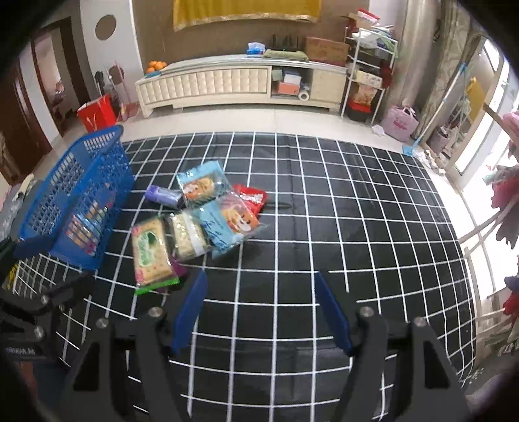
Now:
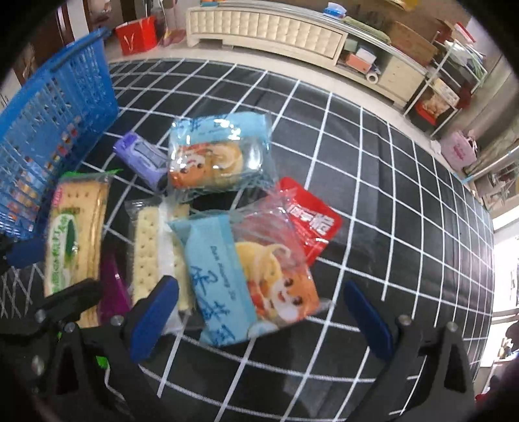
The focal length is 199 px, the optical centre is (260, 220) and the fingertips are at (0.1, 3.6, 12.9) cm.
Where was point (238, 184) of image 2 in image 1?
[215, 193]
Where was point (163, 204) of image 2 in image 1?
[183, 212]
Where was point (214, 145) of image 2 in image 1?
[199, 179]
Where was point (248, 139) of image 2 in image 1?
[213, 173]
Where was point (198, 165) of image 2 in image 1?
[195, 188]
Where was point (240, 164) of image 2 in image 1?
[213, 183]
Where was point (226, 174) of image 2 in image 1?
[208, 189]
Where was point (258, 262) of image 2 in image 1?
[229, 213]
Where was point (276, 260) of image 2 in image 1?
[235, 210]
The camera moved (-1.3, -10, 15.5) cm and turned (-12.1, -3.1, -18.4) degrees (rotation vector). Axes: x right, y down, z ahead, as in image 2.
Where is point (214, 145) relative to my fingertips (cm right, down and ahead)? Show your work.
Match in image 1: (199, 179)
Lens distortion: small
With the camera's turn undone = (199, 179) rotated by (12.1, 3.1, 18.4) degrees = (230, 117)
Shift in y = 117 - 145 = -28 px
Pixels from centre = 117 - 220 = -103 px
Depth = (focal length * move down - pixels from centre * move ahead) / shift = (199 * (-10) - (-103) * 15.5) / (-28) = (-1990 - (-1596.5)) / (-28) = -393.5 / (-28) = 14.1 cm
Right of the camera ~ -3.4 cm
Down from the camera ~ -5.7 cm
Offset = (right, down, depth) - fingertips = (-3.4, -5.7, 14.1) - (0.1, 3.6, 12.9) = (-3.5, -9.3, 1.2) cm
Would closing now pinch that exact spot? no
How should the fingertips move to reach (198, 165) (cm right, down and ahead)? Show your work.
Match in image 1: (195, 188)
Lens distortion: small
With the camera's turn undone = (195, 188) rotated by (12.1, 3.1, 18.4) degrees = (224, 125)
Shift in y = 125 - 165 = -40 px
Pixels from centre = 125 - 220 = -95 px
Depth = (focal length * move down - pixels from centre * move ahead) / shift = (199 * (-10) - (-95) * 15.5) / (-40) = (-1990 - (-1472.5)) / (-40) = -517.5 / (-40) = 12.9 cm
Right of the camera ~ -4.3 cm
Down from the camera ~ -3.9 cm
Offset = (right, down, depth) - fingertips = (-4.3, -3.9, 12.9) - (0.1, 3.6, 12.9) = (-4.4, -7.5, 0.0) cm
Would closing now pinch that exact spot? no
